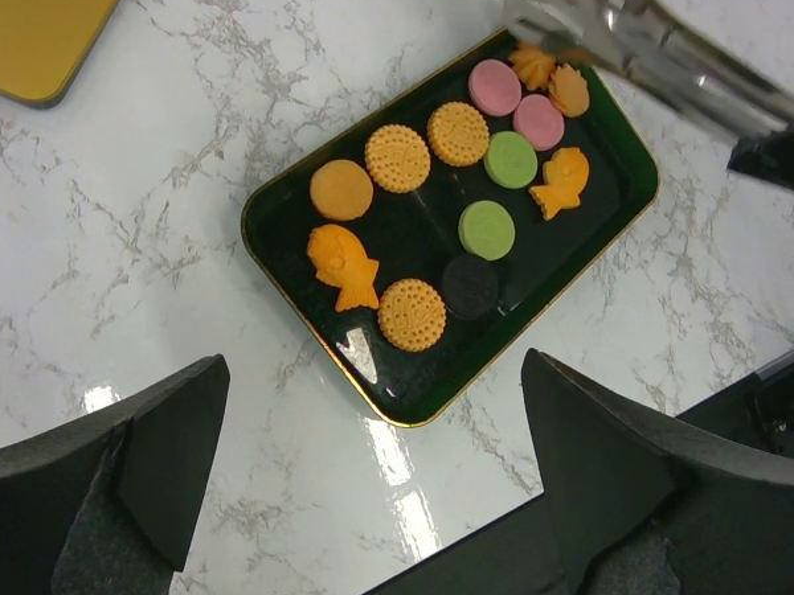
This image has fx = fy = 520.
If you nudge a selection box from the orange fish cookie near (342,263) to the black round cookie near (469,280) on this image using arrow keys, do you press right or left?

right

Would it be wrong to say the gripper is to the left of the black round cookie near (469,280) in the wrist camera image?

no

